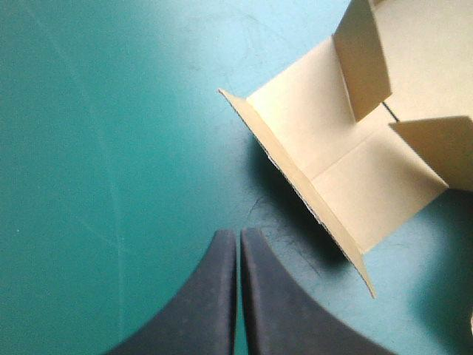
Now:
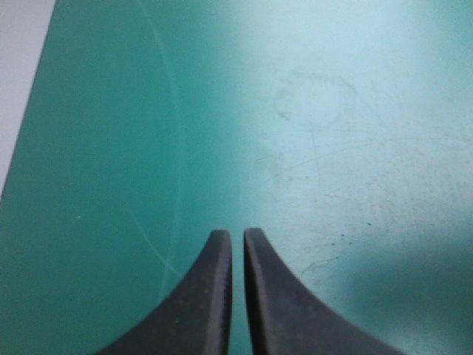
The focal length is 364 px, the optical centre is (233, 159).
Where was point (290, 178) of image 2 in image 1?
[216, 127]
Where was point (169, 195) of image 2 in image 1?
[102, 182]
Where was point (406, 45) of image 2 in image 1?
out of view
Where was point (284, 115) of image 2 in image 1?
[193, 67]
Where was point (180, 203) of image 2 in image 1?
[115, 185]
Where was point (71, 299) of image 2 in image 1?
[36, 311]
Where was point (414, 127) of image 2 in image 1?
[322, 39]
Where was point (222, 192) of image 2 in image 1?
[154, 162]
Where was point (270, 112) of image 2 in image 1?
[180, 68]
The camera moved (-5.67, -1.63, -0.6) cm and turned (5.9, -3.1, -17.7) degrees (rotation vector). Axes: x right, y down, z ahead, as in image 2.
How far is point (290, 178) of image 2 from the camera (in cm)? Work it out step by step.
Same point in image 1: (216, 127)
Lens distortion: small
Without the rotation = (216, 127) rotated by (-5.9, 3.1, 17.7) degrees = (240, 163)
Parallax in x = 240 - 290 = -50 px
Pixels from centre = 240 - 233 = 7 px
Depth = (focal length * move right - pixels from centre * move ahead) / parallax = (364 * (-5.67) - 7 * (-0.6)) / (-50) = (-2063.88 - (-4.2)) / (-50) = -2059.68 / (-50) = 41.2 cm
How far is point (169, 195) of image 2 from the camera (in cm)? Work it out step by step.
Same point in image 1: (102, 182)
Lens distortion: small
Without the rotation = (102, 182) rotated by (-5.9, 3.1, 17.7) degrees = (116, 181)
Parallax in x = 116 - 169 = -53 px
Pixels from centre = 116 - 233 = -117 px
Depth = (focal length * move right - pixels from centre * move ahead) / parallax = (364 * (-5.67) - (-117) * (-0.6)) / (-53) = (-2063.88 - 70.2) / (-53) = -2134.08 / (-53) = 40.3 cm
